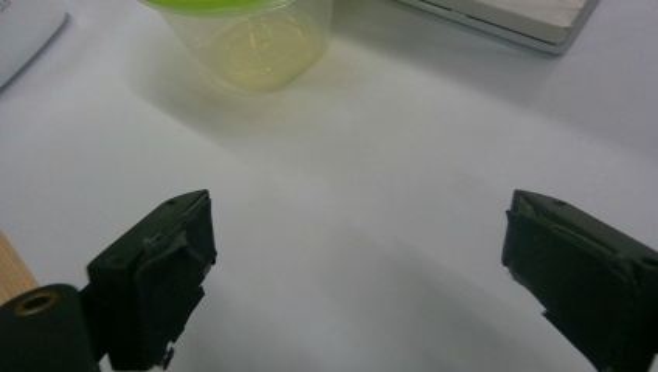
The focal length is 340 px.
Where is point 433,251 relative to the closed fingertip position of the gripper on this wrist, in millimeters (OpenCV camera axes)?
(34, 21, 26)

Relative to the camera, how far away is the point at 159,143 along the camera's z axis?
0.180 meters

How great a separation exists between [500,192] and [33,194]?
0.229 metres

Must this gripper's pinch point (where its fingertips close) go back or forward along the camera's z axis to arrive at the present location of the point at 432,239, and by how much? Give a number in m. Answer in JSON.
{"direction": "forward", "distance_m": 0.029}

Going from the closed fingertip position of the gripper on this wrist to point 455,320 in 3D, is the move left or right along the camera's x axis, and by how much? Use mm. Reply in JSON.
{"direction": "right", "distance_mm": 39}

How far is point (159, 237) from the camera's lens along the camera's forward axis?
0.068 m

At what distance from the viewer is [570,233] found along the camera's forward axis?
70 mm

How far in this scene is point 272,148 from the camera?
0.563 ft

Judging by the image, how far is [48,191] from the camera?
173 mm

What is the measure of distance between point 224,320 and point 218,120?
104 millimetres

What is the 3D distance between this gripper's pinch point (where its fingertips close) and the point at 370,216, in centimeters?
3.9

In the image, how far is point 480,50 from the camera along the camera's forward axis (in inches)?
7.38

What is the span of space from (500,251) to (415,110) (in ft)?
0.260

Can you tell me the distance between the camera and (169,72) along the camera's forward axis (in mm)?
206

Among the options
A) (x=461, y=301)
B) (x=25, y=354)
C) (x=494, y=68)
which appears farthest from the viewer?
(x=494, y=68)

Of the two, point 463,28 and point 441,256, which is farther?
point 463,28

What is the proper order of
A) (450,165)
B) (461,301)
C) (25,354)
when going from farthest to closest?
(450,165) > (461,301) > (25,354)

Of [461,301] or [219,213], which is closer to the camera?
[461,301]

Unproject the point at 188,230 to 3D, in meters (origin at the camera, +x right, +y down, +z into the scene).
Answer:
(-0.032, 0.010, 0.077)

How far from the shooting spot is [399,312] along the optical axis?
0.425ft

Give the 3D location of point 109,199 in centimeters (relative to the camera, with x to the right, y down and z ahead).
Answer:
(-10.9, 0.7, 16.7)

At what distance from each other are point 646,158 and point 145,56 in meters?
0.276

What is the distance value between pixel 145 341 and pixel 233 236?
9.0 centimetres

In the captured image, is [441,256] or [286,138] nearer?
[441,256]

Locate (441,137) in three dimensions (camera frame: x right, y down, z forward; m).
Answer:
(0.055, -0.024, 0.164)

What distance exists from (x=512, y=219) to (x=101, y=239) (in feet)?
0.556

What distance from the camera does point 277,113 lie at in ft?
0.597
